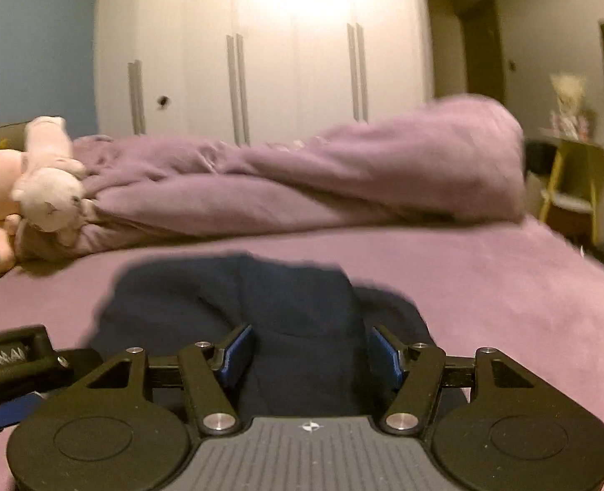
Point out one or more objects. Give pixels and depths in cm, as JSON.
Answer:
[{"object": "bunched pink duvet", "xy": [307, 180], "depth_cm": 56.5}, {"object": "yellow chair", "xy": [573, 184], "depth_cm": 140.6}]

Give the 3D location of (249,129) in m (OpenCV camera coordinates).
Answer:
(-0.347, -0.765, 1.929)

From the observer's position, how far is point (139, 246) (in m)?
0.62

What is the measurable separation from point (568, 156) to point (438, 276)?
200.3 centimetres

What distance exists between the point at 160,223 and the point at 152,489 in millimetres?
617

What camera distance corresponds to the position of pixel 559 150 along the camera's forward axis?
132.1 cm

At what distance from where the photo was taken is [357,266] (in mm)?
433

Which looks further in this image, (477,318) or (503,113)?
(503,113)

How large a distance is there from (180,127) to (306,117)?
879 millimetres

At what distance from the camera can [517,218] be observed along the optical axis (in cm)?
51.2

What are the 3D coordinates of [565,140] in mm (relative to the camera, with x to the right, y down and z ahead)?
(1551, -648, 1255)

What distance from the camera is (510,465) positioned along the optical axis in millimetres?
35

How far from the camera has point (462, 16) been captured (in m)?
2.56

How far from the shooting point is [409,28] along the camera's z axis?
1567 millimetres

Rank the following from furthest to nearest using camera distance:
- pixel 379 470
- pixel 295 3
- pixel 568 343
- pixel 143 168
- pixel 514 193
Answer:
1. pixel 295 3
2. pixel 143 168
3. pixel 514 193
4. pixel 568 343
5. pixel 379 470

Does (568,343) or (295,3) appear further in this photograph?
(295,3)

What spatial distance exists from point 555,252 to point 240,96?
194.6cm

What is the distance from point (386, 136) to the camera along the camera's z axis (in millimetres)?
552
